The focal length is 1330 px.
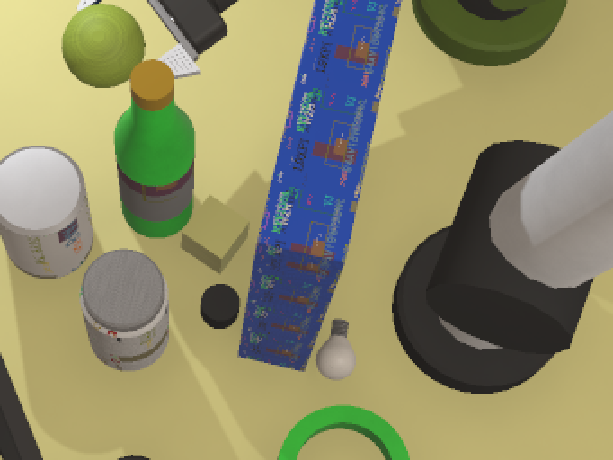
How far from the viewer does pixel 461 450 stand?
1061 mm

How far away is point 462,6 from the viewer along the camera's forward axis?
1158mm

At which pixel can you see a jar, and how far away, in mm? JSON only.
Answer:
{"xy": [126, 309], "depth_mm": 946}

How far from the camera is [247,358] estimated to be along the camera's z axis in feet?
3.51

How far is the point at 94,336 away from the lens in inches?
38.98

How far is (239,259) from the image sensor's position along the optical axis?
1099 mm

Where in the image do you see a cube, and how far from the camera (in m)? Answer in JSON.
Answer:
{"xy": [214, 234], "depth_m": 1.062}

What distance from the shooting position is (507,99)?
1.17 metres

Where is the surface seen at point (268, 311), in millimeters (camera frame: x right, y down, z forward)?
(-27, 58, 940)

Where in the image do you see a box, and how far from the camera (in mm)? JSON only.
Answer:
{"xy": [319, 168], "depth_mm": 833}

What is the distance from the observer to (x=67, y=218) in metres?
0.98

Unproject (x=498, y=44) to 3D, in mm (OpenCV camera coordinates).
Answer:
(161, -156, 1149)

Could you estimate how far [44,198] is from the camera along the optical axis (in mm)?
985
